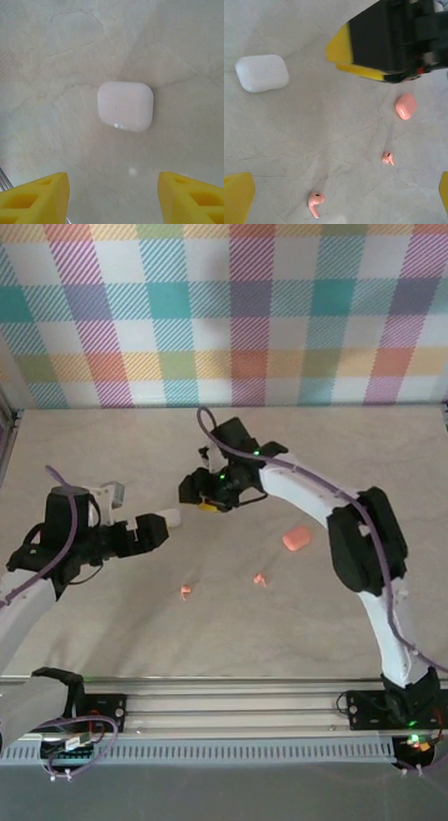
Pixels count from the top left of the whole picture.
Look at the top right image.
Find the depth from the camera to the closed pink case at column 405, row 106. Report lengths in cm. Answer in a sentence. From where the picture was taken, the closed pink case at column 405, row 106 is about 37 centimeters away.
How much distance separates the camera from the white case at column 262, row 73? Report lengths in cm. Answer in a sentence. The white case at column 262, row 73 lies at roughly 23 centimeters from the camera.
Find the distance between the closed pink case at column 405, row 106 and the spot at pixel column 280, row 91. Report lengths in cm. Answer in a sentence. The actual distance between the closed pink case at column 405, row 106 and the spot at pixel column 280, row 91 is close to 25 centimeters.
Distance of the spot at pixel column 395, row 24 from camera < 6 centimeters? No
